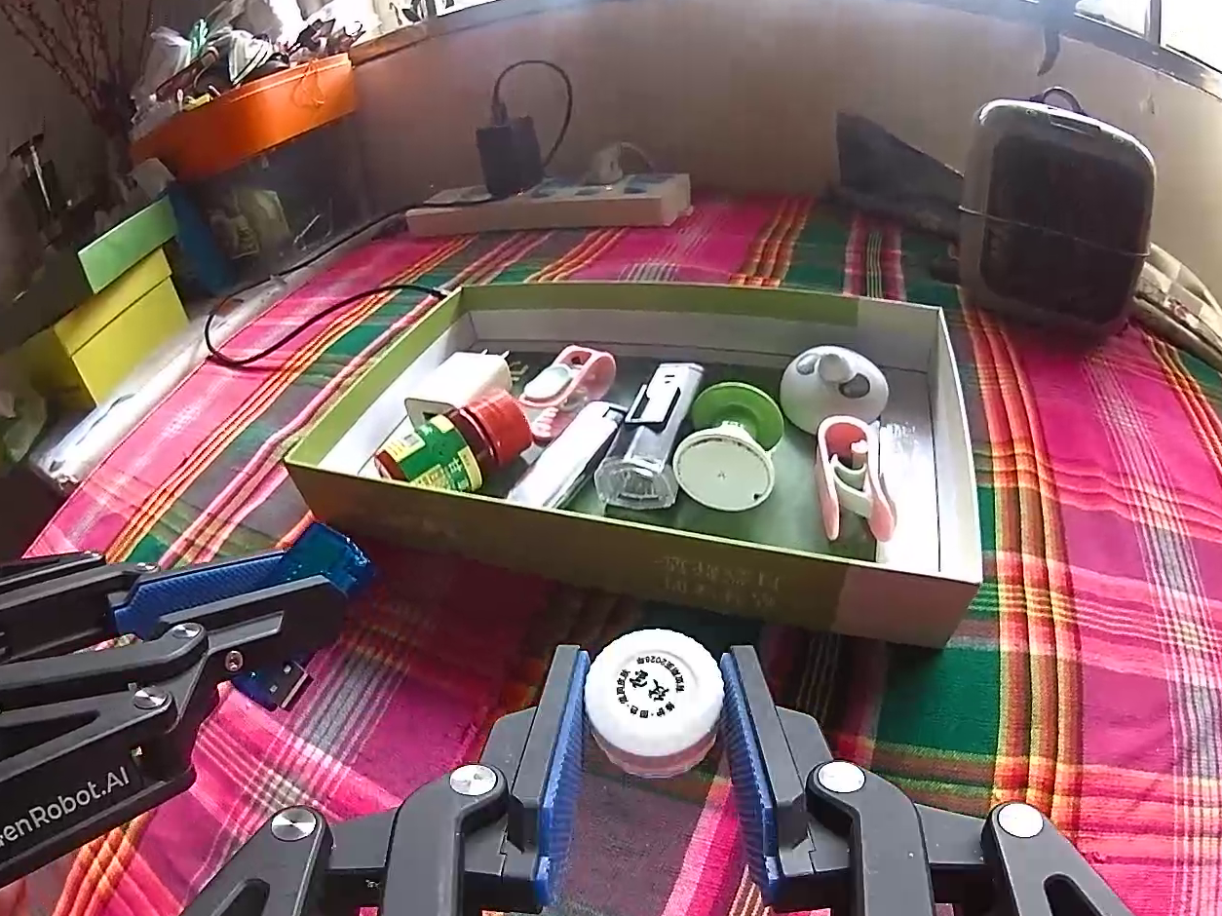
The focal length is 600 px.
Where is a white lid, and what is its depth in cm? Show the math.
Location: (654, 689)
Edge pixels: (653, 629), (653, 776)
Apparent size = 776 - 629 = 147 px
True size ≈ 2.9 cm
Distance = focal length * true size / apparent size = 600 * 2.9 / 147 = 11.8 cm
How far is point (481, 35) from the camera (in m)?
0.442
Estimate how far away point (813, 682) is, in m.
0.163
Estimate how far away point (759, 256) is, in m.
0.374
